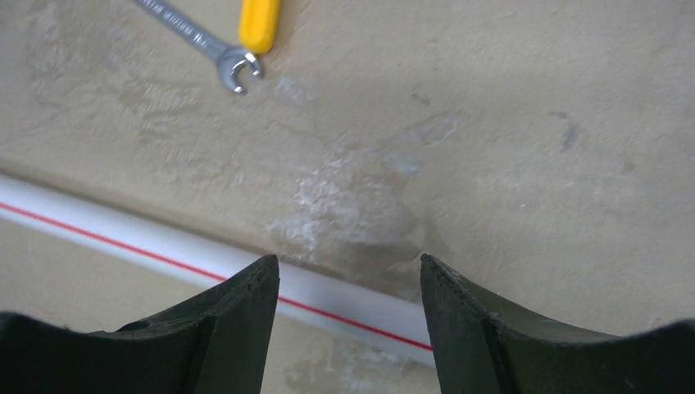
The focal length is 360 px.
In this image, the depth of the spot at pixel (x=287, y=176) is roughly 0.194 metres.
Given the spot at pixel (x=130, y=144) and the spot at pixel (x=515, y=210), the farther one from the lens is the spot at pixel (x=130, y=144).
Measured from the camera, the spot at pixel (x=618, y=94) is 0.157 metres away.
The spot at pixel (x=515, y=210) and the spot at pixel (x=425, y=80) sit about 0.077 metres from each other.
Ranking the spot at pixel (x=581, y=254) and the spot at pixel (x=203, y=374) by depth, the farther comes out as the spot at pixel (x=581, y=254).
